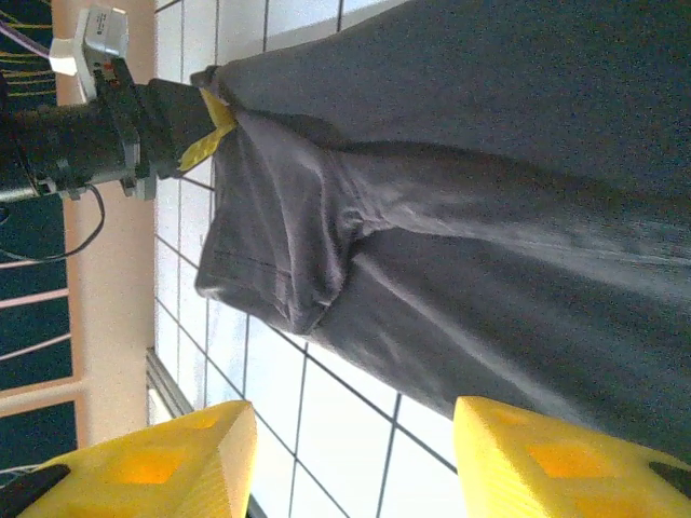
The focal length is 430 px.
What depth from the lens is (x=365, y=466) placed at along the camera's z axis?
0.956 ft

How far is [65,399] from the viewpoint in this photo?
67.3 cm

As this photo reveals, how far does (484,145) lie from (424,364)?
118mm

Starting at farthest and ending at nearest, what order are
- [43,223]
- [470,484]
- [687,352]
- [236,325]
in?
1. [43,223]
2. [236,325]
3. [687,352]
4. [470,484]

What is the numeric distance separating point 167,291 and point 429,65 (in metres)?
0.51

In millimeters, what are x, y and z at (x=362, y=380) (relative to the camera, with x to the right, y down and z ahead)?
(12, 78, 286)

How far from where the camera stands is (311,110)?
28.3 centimetres

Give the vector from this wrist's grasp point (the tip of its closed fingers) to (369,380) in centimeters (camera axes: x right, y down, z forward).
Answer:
(1.4, 4.2, 18.7)

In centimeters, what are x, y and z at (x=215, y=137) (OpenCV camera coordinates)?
(-10.3, -10.0, 33.9)

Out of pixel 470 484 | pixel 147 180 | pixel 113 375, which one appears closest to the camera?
pixel 470 484

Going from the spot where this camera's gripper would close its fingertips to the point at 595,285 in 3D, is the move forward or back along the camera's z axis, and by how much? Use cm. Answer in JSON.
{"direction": "forward", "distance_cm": 7.4}

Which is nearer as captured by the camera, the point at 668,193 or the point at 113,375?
the point at 668,193

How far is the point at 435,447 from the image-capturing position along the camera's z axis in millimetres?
241

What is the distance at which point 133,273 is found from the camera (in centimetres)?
67.2

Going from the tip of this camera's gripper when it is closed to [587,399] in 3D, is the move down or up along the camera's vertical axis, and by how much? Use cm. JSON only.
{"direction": "down", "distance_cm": 2.1}

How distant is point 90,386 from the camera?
68.9cm

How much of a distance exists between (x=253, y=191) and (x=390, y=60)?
161mm

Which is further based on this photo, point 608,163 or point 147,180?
point 147,180

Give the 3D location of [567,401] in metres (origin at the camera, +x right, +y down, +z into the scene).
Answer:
(0.093, 0.058, 0.177)

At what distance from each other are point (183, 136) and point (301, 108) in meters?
0.09

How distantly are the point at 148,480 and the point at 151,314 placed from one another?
0.71 meters

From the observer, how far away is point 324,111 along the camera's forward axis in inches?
10.79

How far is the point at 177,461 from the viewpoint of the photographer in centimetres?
6.7

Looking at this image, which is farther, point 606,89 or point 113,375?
point 113,375

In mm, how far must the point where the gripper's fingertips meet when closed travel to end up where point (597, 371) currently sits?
123

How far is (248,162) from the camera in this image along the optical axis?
351 mm

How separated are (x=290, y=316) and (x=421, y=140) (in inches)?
6.17
